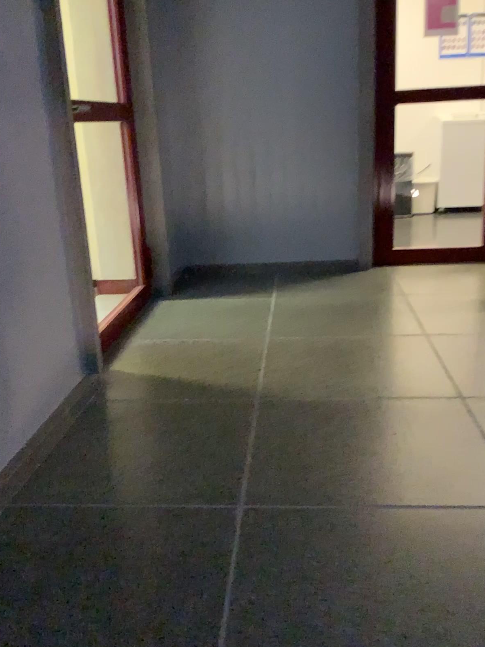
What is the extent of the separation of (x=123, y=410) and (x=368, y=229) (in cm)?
237

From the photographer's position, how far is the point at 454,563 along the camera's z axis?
1.48 metres

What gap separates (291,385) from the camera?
249 cm

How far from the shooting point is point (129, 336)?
3.14 meters

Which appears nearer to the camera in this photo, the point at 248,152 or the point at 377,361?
the point at 377,361

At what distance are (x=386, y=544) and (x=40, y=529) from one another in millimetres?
861

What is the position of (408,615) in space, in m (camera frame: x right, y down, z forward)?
(0.34, 0.59, 1.35)

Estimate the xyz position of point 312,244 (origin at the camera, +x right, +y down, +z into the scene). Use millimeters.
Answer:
(462, -515, 4225)

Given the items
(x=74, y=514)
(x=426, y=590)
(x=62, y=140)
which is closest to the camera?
(x=426, y=590)

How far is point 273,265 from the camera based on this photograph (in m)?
4.29

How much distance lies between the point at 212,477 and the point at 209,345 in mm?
1131

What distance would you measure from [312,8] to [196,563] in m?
3.35

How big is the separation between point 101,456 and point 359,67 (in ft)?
9.42

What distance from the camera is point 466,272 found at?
13.1 ft

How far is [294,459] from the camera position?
1.97 m

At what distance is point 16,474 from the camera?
1884mm

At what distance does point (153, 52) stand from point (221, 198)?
0.99 meters

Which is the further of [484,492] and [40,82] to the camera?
[40,82]

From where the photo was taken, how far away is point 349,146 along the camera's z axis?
3995 mm

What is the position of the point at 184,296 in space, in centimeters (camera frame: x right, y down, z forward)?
(-34, -16, 384)

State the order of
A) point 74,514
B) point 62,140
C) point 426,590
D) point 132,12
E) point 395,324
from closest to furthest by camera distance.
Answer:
point 426,590
point 74,514
point 62,140
point 395,324
point 132,12

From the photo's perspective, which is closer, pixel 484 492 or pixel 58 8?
pixel 484 492

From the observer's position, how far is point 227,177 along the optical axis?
163 inches
